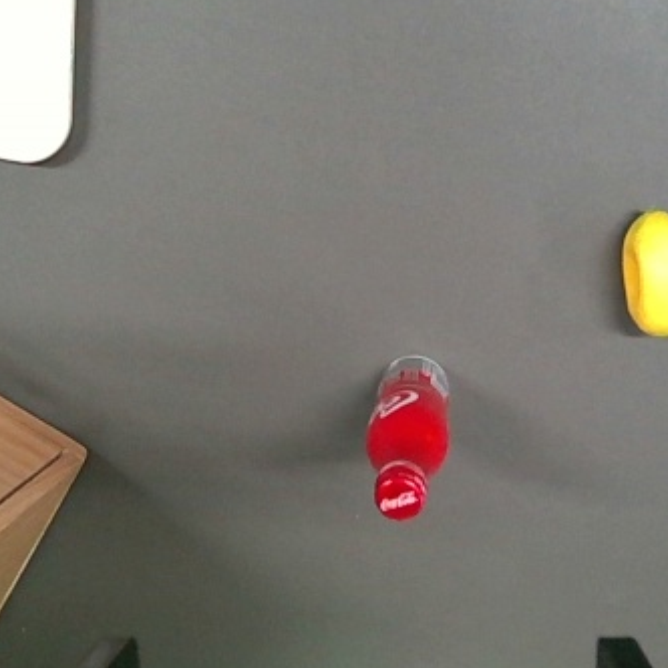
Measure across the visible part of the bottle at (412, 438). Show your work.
Actual size ≈ 5.2 cm
Edges: (367, 438), (449, 438)
Apparent size = 449 − 367 = 82 px
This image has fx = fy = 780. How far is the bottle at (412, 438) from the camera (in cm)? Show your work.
Distance from the camera = focal length × actual size / apparent size = 780 × 5.2 / 82 = 49.5 cm
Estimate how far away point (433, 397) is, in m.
0.514
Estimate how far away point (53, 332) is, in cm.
58.6
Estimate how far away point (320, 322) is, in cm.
57.5
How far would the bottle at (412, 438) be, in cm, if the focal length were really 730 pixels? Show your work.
Distance from the camera = focal length × actual size / apparent size = 730 × 5.2 / 82 = 46.3 cm
